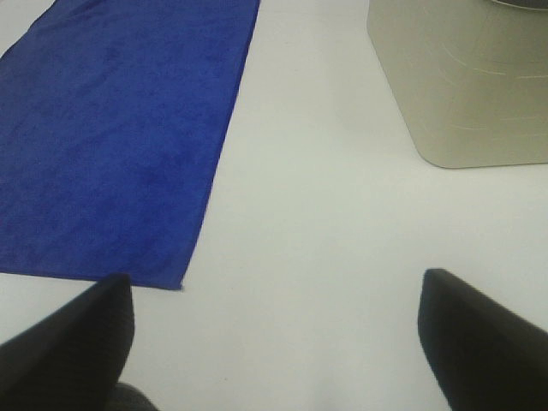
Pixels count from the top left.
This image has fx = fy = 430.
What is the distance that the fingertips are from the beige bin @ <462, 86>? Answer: 32.9 centimetres, roughly.
